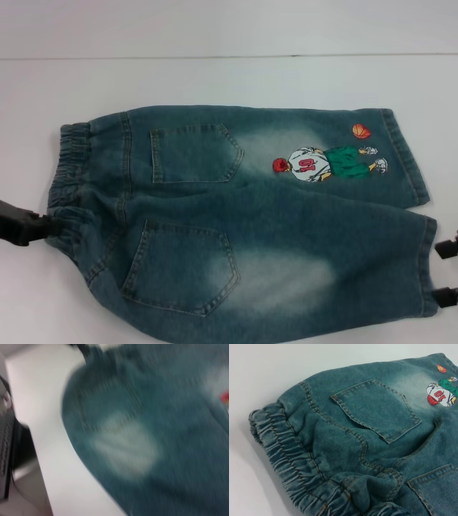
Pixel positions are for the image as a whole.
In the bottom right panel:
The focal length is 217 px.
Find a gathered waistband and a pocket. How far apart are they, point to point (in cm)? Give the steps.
Gathered waistband: pixel (283, 448), depth ≈ 24.7 cm
Pocket: pixel (375, 410), depth ≈ 34.9 cm
Gap in the image plane ≈ 13.2 cm
Depth gap = 34.9 - 24.7 = 10.2 cm
Distance = sqrt(gap in the image plane^2 + depth gap^2) = sqrt(13.2^2 + 10.2^2) = 16.7 cm
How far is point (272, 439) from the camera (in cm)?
24.3
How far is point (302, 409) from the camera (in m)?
0.28
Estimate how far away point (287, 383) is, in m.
0.33
